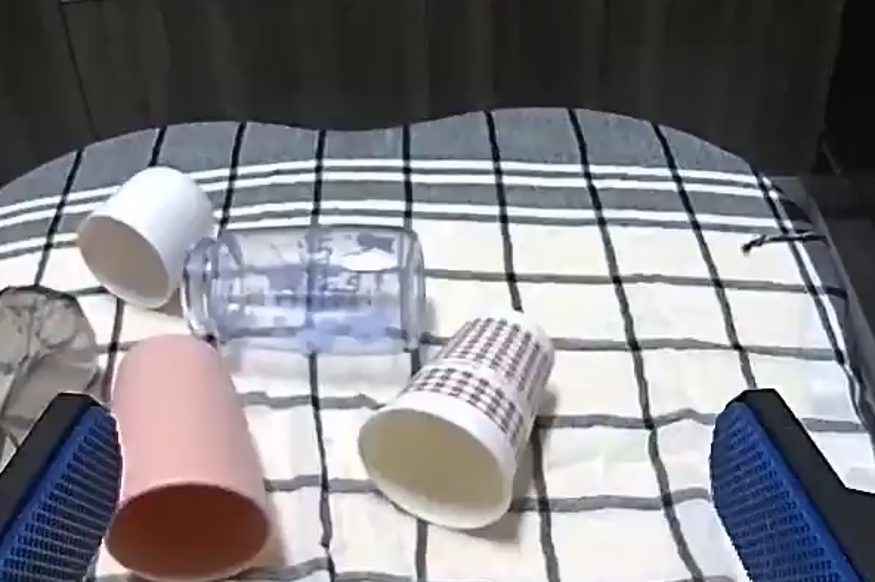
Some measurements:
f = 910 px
The way the white cup seen at <147, 235> must go, vertically in the frame, to land at the patterned paper cup seen at <461, 420> is down.
Carrying the white cup seen at <147, 235> to the patterned paper cup seen at <461, 420> means a horizontal move to the right in the frame.
In image terms, the vertical direction the white cup seen at <147, 235> must move to reach the smoky square cup seen at <11, 375> is down.
Answer: to be horizontally centred in the photo, the smoky square cup seen at <11, 375> moves right.
Taking the pink cup seen at <184, 460> as reference, the smoky square cup seen at <11, 375> appears on the left side in the photo.
